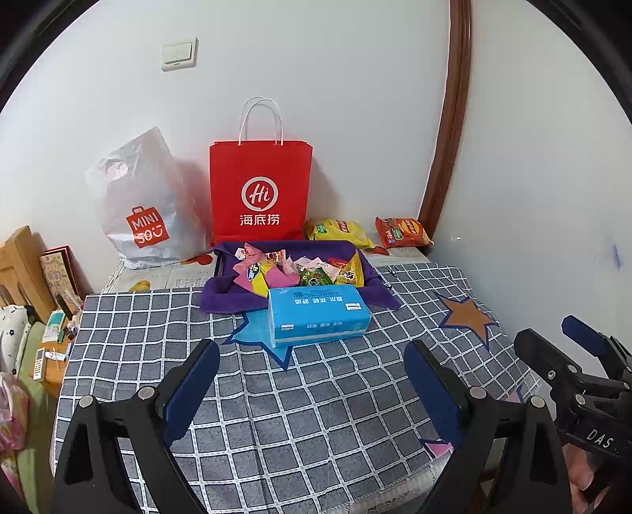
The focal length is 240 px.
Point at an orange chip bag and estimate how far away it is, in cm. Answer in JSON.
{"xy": [395, 231], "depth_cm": 72.7}
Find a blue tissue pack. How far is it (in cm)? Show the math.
Location: (312, 314)
Endpoints: (268, 318), (368, 310)
Apparent size = sqrt((368 - 268)**2 + (318 - 310)**2) = 100 px
Real size ~ 15.9 cm
Depth = focal length * real size / apparent size = 240 * 15.9 / 100 = 38.2 cm
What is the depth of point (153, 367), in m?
0.295
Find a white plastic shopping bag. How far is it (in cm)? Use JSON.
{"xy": [145, 211], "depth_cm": 42.3}
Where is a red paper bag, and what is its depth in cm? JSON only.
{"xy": [260, 181], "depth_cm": 50.9}
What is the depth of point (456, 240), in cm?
69.4
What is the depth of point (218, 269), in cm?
49.1
